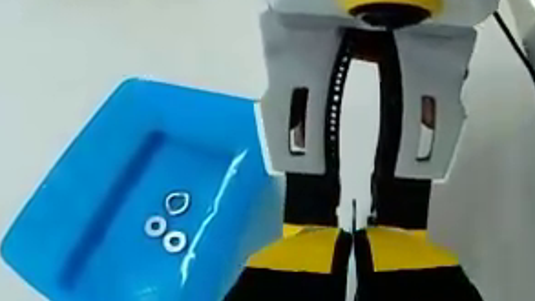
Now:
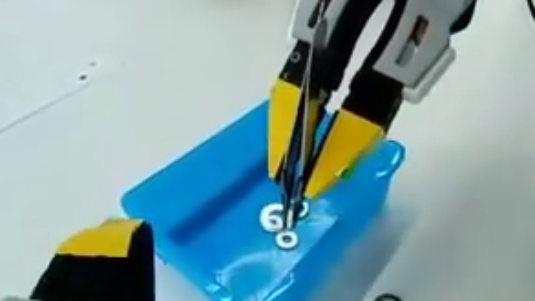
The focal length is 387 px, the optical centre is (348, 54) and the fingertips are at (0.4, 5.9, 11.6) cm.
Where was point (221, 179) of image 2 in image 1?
[94, 194]
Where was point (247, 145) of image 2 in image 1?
[106, 149]
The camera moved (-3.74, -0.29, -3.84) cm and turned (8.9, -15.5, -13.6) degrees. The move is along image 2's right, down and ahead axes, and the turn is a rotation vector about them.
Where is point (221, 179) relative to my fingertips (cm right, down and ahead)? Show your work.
Same point in image 1: (94, 194)
Lens distortion: too large to triangulate
Depth ≈ 27.8 cm
Right of the camera ≈ -9.9 cm
Down from the camera ≈ 9.7 cm
From the fingertips = (right, down, depth) − fingertips = (-9.9, 9.7, 27.8) − (0.4, 5.9, 11.6) = (-10.3, 3.8, 16.2) cm
Is that point where the fingertips would close? no
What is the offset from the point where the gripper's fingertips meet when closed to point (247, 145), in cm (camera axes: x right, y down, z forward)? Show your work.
Same point in image 1: (106, 149)
Lens distortion: too large to triangulate
Depth ≈ 29.7 cm
Right of the camera ≈ -8.1 cm
Down from the camera ≈ 7.3 cm
From the fingertips = (right, down, depth) − fingertips = (-8.1, 7.3, 29.7) − (0.4, 5.9, 11.6) = (-8.5, 1.4, 18.1) cm
Is that point where the fingertips would close? no
